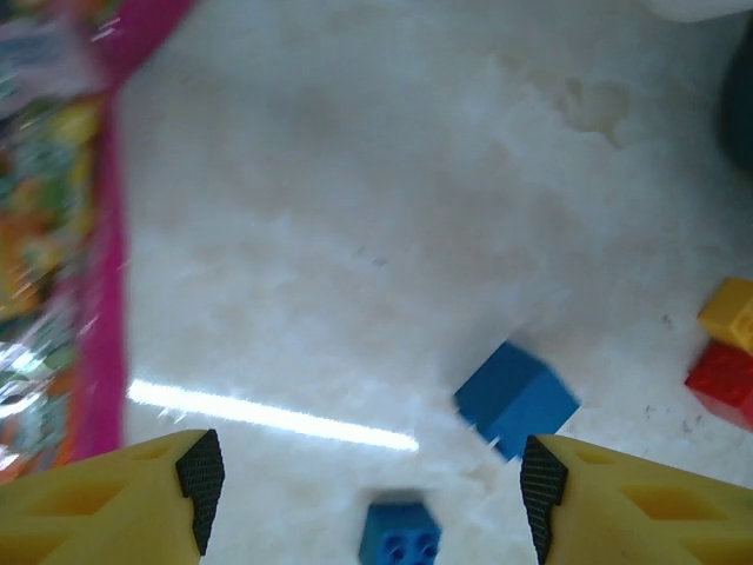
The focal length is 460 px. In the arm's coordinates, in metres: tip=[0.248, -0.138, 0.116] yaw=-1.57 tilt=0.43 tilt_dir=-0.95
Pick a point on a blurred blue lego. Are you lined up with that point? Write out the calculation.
Blurred blue lego: pixel (518, 398)
Spot straight below the gripper: (282, 319)
Gap right in the picture ≈ 0.094 m
Gap up in the picture ≈ -0.036 m
Picture right, in the arm's axes = (cos(yaw), sin(yaw)) = (cos(-1.57), sin(-1.57)) = (0.001, -1.000)
Picture up, in the arm's axes = (-sin(yaw), cos(yaw)) = (1.000, 0.001)
Move = gap right * picture right + gap up * picture up = 0.094 * (0.001, -1.000) + (-0.036) * (1.000, 0.001) = (-0.036, -0.094) m
Target = tip + move = (0.248, -0.138) + (-0.036, -0.094) = (0.212, -0.232) m
Distance to move = sqrt((-0.036)^2 + (-0.094)^2) = 0.101 m
Lined up (within 0.02 m)? 0.101 >= 0.02, so no
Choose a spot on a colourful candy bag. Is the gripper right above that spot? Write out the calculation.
Colourful candy bag: pixel (53, 236)
Spot straight below the gripper: (282, 319)
Gap right in the picture ≈ -0.071 m
Gap up in the picture ≈ 0.039 m
Picture right, in the arm's axes = (cos(yaw), sin(yaw)) = (cos(-1.57), sin(-1.57)) = (0.001, -1.000)
Picture up, in the arm's axes = (-sin(yaw), cos(yaw)) = (1.000, 0.001)
Move = gap right * picture right + gap up * picture up = -0.071 * (0.001, -1.000) + 0.039 * (1.000, 0.001) = (0.039, 0.071) m
Target = tip + move = (0.248, -0.138) + (0.039, 0.071) = (0.287, -0.067) m
Distance to move = sqrt(0.039^2 + 0.071^2) = 0.081 m
Lined up (within 0.02 m)? 0.081 >= 0.02, so no
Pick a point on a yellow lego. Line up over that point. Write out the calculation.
Yellow lego: pixel (730, 312)
Spot straight below the gripper: (282, 319)
Gap right in the picture ≈ 0.245 m
Gap up in the picture ≈ -0.014 m
Picture right, in the arm's axes = (cos(yaw), sin(yaw)) = (cos(-1.57), sin(-1.57)) = (0.001, -1.000)
Picture up, in the arm's axes = (-sin(yaw), cos(yaw)) = (1.000, 0.001)
Move = gap right * picture right + gap up * picture up = 0.245 * (0.001, -1.000) + (-0.014) * (1.000, 0.001) = (-0.014, -0.245) m
Target = tip + move = (0.248, -0.138) + (-0.014, -0.245) = (0.234, -0.383) m
Distance to move = sqrt((-0.014)^2 + (-0.245)^2) = 0.245 m
Already lined up (within 0.02 m)? 0.245 >= 0.02, so no
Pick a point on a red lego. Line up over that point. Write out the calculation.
Red lego: pixel (724, 383)
Spot straight below the gripper: (282, 319)
Gap right in the picture ≈ 0.242 m
Gap up in the picture ≈ -0.054 m
Picture right, in the arm's axes = (cos(yaw), sin(yaw)) = (cos(-1.57), sin(-1.57)) = (0.001, -1.000)
Picture up, in the arm's axes = (-sin(yaw), cos(yaw)) = (1.000, 0.001)
Move = gap right * picture right + gap up * picture up = 0.242 * (0.001, -1.000) + (-0.054) * (1.000, 0.001) = (-0.054, -0.242) m
Target = tip + move = (0.248, -0.138) + (-0.054, -0.242) = (0.194, -0.380) m
Distance to move = sqrt((-0.054)^2 + (-0.242)^2) = 0.248 m
Already lined up (within 0.02 m)? 0.248 >= 0.02, so no
